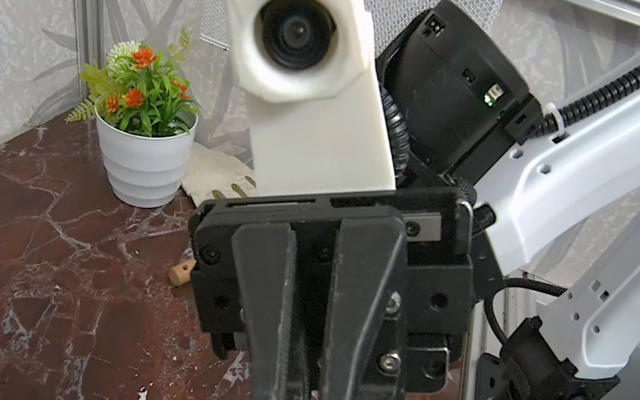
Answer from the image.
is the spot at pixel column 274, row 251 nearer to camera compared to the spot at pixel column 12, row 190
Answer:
yes
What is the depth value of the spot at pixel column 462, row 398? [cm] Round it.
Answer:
54
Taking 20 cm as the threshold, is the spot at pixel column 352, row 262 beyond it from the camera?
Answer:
no
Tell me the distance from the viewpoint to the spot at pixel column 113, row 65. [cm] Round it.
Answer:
62
